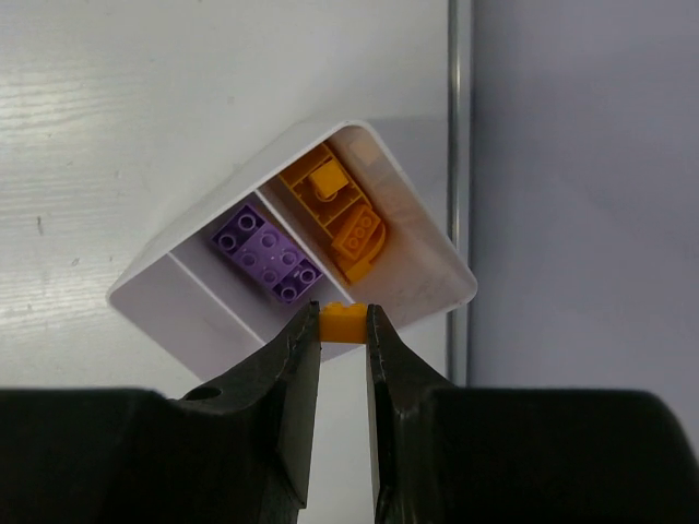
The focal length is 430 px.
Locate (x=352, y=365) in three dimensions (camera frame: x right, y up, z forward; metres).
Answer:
(-0.005, -0.085, 0.344)

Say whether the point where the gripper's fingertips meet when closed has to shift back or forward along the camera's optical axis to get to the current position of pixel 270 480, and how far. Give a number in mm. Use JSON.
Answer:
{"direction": "back", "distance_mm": 85}

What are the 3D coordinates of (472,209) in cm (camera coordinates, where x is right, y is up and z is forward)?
(9.4, 4.2, 35.4)

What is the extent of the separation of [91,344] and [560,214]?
1.042 feet

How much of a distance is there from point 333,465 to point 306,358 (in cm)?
31.4

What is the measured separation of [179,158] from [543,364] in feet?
0.928

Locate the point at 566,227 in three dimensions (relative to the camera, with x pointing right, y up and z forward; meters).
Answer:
(0.128, 0.020, 0.263)

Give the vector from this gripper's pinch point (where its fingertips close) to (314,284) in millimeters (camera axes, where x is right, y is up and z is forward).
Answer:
(-23, 3, 124)

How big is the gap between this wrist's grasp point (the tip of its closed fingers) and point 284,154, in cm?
7.8

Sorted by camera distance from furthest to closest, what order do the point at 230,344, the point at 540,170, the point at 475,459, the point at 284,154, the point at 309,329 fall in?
the point at 230,344 > the point at 540,170 > the point at 284,154 > the point at 309,329 > the point at 475,459

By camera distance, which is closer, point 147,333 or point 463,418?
point 463,418

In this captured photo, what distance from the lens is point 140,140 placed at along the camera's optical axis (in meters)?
0.255

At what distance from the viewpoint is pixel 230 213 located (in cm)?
24.2

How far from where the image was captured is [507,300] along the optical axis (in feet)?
1.107

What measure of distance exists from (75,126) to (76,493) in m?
0.275

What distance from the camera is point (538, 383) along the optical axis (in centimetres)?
31.3

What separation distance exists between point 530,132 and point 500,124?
0.103 ft

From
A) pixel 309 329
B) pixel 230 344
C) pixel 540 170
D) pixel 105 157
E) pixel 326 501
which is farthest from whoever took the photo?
pixel 326 501

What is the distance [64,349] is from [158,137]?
0.156 m

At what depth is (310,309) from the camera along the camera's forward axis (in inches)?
5.35

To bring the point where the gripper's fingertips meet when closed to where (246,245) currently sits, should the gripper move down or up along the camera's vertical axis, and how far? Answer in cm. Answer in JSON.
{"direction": "up", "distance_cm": 2.7}

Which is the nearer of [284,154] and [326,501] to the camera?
[284,154]

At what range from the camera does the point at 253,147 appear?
27.4 centimetres

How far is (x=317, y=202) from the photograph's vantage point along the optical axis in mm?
250

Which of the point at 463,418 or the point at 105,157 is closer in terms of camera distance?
the point at 463,418

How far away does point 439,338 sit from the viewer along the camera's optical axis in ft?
1.181

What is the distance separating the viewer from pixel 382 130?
29.2cm
